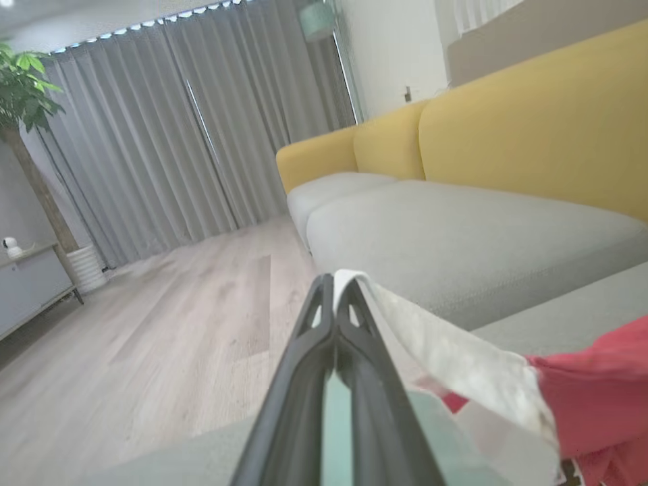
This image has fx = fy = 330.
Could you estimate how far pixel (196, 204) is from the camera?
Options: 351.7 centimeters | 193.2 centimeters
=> 351.7 centimeters
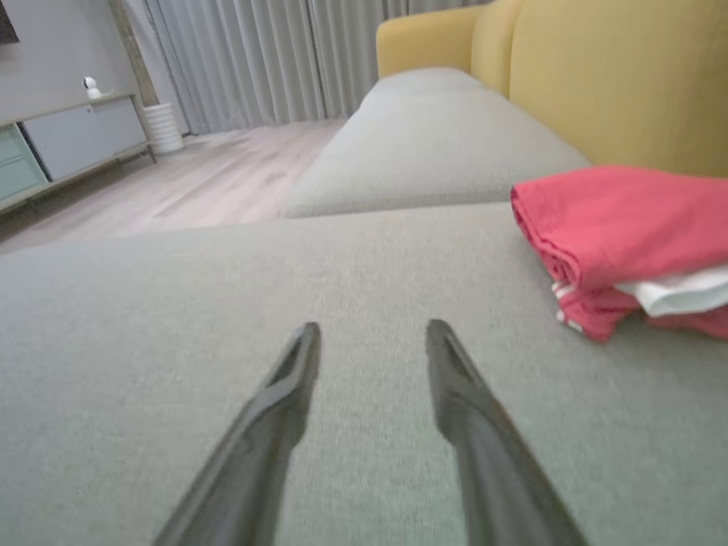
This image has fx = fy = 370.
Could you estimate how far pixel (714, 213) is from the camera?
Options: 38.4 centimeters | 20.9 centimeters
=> 20.9 centimeters
